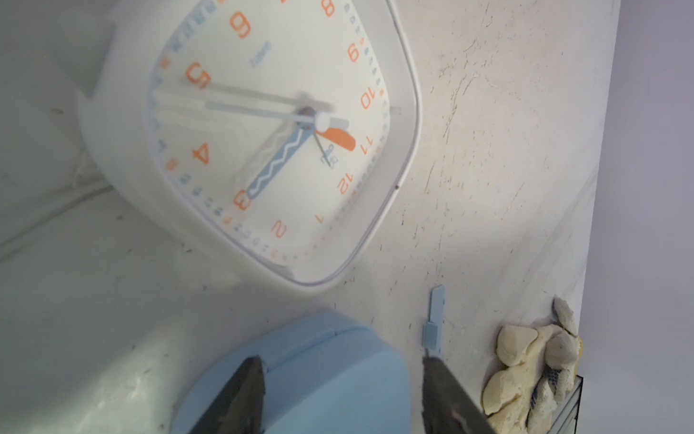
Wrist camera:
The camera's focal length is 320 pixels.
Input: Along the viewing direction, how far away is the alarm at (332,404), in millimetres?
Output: 111 millimetres.
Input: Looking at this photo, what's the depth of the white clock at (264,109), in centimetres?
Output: 9 centimetres.
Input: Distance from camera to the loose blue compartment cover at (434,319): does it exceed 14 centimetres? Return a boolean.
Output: True
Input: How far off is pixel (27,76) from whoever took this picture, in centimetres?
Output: 8 centimetres.
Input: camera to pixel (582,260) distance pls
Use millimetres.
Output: 528 millimetres.
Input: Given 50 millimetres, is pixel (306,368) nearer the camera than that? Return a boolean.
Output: False
